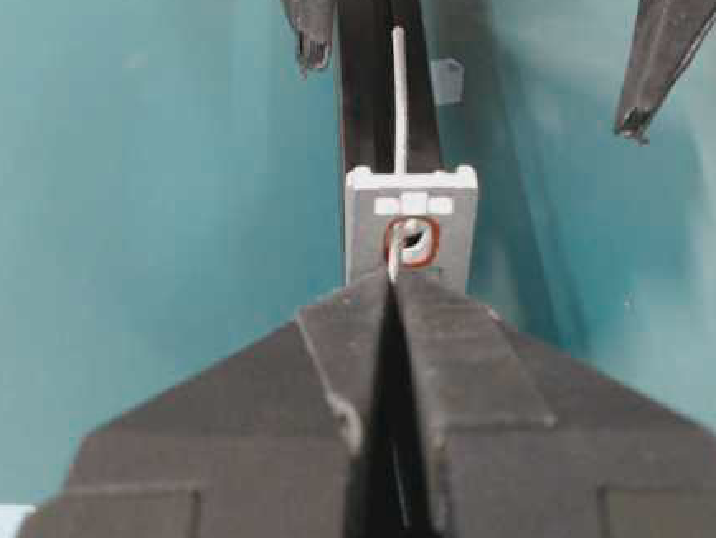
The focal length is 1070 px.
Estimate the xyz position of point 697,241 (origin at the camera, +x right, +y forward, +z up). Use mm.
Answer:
(77, 243, 6)

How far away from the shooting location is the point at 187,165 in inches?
9.65

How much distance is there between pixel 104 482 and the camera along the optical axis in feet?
0.251

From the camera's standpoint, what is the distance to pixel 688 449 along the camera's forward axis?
3.14 inches

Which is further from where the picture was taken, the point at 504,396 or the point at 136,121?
the point at 136,121

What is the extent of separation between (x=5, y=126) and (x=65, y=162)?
1.9cm

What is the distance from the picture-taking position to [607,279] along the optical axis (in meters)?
0.234

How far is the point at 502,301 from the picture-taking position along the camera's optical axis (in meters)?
0.228

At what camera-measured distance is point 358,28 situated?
0.226 m

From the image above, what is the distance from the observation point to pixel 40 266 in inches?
8.83

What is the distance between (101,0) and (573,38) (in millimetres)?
124

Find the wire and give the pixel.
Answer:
(401, 104)

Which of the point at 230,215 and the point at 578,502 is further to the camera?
the point at 230,215

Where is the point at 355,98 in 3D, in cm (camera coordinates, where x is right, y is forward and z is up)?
(0.0, 21.1, 3.4)

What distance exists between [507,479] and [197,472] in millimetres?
22

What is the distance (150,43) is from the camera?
270mm

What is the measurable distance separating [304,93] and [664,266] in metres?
0.095
